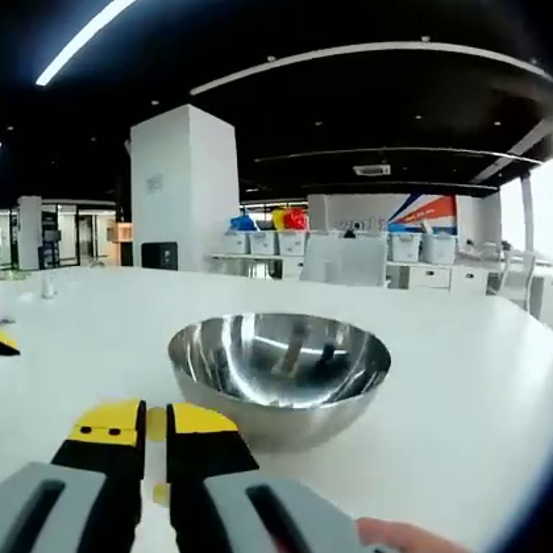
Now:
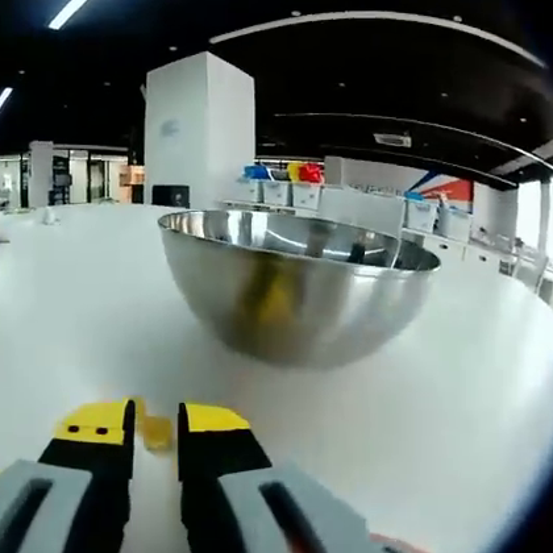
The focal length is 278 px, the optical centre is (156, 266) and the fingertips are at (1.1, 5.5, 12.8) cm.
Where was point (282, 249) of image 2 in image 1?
[267, 353]
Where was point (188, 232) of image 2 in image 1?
[191, 350]
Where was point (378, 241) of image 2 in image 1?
[345, 342]
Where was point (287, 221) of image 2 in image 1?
[271, 323]
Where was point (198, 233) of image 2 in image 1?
[198, 350]
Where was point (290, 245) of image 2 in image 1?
[273, 347]
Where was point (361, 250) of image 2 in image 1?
[331, 350]
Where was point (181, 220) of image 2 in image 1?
[183, 337]
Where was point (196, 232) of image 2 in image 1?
[197, 348]
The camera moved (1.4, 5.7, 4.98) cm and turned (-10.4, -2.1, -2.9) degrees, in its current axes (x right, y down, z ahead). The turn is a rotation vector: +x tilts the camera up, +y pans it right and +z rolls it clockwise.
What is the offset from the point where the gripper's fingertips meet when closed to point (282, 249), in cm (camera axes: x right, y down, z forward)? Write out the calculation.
Match in image 1: (267, 353)
Lens distortion: too large to triangulate
Depth ≈ 23.2 cm
Right of the camera ≈ 11.3 cm
Down from the camera ≈ -1.5 cm
From the fingertips = (right, down, depth) - fingertips = (11.3, -1.5, 23.2) - (1.1, 5.5, 12.8) = (10.2, -7.0, 10.4) cm
Would the fingertips close on that exact spot? no
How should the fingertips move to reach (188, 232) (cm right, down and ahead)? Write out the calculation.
Match in image 1: (191, 350)
Lens distortion: small
Without the rotation = (191, 350) rotated by (10.4, 2.1, 2.9) degrees = (197, 299)
Disparity in y = 299 - 232 = 67 px
Pixels from centre = 299 - 266 = 33 px
Depth = (focal length * move down - pixels from centre * move ahead) / disparity = (278 * 5.7 - 33 * 4.98) / 67 = (1584.6 - 164.34) / 67 = 1420.26 / 67 = 21.2 cm
Right of the camera = (x - centre x) * depth / focal length = (188 - 156) * 21.2 / 278 = 2.4 cm
Down from the camera = (y - centre y) * depth / focal length = (232 - 266) * 21.2 / 278 = -2.6 cm
From the fingertips = (right, down, depth) - fingertips = (2.4, -2.6, 21.2) - (1.1, 5.5, 12.8) = (1.3, -8.1, 8.4) cm
Would the fingertips close on that exact spot? no
